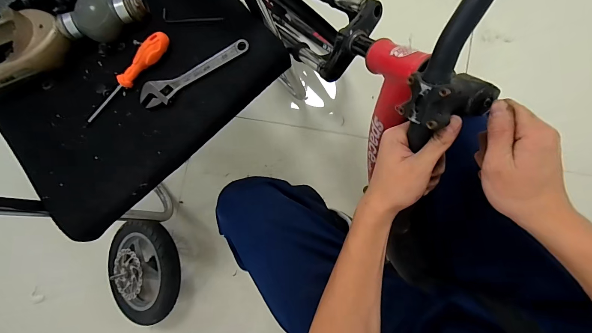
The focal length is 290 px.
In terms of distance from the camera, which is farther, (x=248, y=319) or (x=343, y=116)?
(x=248, y=319)

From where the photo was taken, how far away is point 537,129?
253mm

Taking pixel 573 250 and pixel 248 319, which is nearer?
pixel 573 250

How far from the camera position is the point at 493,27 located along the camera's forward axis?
89.1cm

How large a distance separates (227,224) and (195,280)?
61.2 centimetres

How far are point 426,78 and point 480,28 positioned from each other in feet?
2.778

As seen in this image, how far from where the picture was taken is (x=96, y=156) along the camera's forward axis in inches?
19.19

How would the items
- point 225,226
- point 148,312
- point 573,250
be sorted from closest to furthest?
point 573,250
point 225,226
point 148,312

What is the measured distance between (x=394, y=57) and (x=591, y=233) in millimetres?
259

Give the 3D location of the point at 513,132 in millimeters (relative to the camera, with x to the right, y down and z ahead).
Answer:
(193, -31, 262)

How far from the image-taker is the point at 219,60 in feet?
1.527

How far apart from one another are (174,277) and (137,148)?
1.478 ft

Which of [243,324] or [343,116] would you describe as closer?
[343,116]

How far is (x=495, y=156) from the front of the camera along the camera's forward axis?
0.264 meters

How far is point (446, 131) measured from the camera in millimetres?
286

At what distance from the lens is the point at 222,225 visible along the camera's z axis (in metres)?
0.451

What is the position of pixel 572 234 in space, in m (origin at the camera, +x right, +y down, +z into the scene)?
(0.233, 0.057, 0.249)

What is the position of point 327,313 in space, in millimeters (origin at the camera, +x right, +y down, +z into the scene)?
(34, 159, 319)

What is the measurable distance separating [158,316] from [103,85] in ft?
2.024

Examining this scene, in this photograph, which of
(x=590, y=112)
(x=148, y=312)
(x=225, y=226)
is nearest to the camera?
(x=225, y=226)

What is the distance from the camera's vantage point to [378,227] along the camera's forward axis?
31.5 cm

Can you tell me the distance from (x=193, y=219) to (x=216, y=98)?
588 millimetres

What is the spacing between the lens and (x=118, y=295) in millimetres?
843
